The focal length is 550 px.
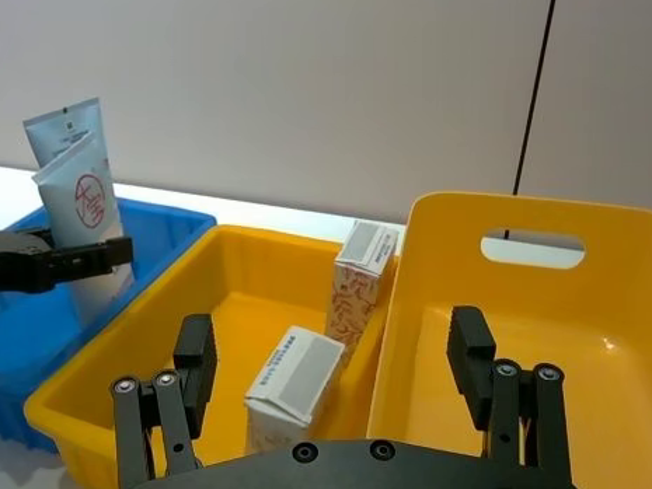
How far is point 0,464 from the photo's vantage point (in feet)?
1.151

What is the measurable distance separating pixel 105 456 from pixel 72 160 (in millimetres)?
184

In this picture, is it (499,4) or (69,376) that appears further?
(499,4)

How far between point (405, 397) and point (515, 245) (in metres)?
0.272

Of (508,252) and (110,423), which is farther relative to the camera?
(508,252)

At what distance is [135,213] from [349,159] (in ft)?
0.769

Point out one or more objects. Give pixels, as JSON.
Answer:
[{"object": "shallow yellow tray", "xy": [174, 329]}]

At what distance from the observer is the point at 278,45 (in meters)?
0.562

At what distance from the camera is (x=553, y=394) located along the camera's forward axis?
0.490ft

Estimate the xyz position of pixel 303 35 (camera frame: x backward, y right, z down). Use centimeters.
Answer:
(-54.8, -2.2, -20.6)

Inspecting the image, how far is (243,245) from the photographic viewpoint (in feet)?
1.555

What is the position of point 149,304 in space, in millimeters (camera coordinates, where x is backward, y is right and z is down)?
(-385, -125, 43)

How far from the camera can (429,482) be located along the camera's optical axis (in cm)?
11.2

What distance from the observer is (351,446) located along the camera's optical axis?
0.120 m

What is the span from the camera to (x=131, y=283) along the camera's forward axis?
1.379ft

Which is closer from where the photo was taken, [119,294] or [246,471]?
[246,471]

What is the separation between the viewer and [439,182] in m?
0.591

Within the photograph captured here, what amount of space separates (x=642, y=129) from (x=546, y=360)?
232 mm
